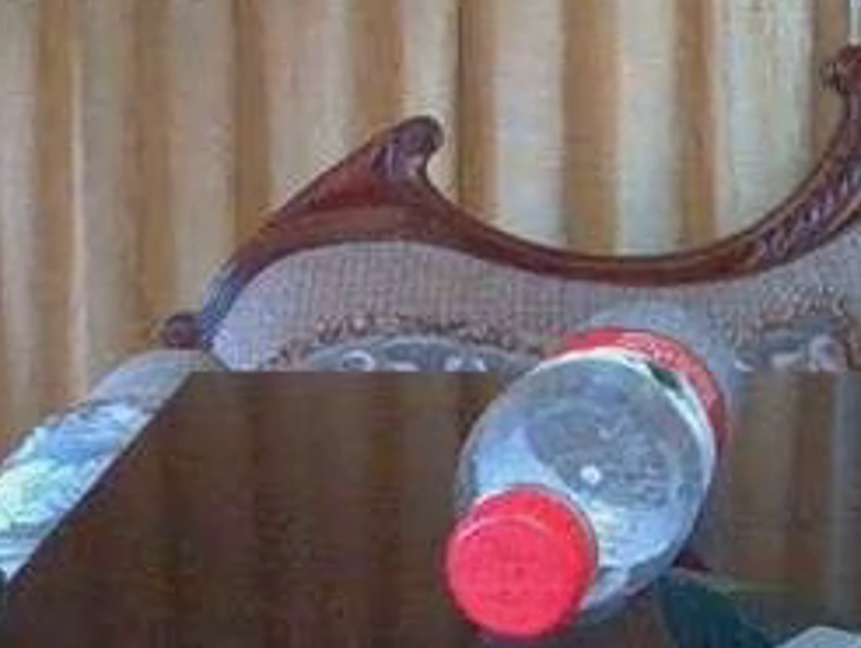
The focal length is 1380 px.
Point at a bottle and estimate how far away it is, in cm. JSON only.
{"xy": [589, 467], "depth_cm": 36.9}
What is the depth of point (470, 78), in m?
2.32
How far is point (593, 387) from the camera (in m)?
0.39
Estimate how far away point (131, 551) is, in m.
0.42
